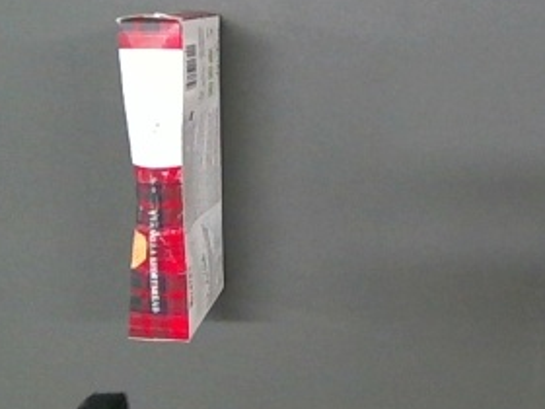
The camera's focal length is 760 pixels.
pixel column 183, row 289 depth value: 0.494 m.
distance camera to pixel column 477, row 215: 0.547 m.
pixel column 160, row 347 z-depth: 0.615 m.
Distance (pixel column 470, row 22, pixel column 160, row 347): 0.342 m.
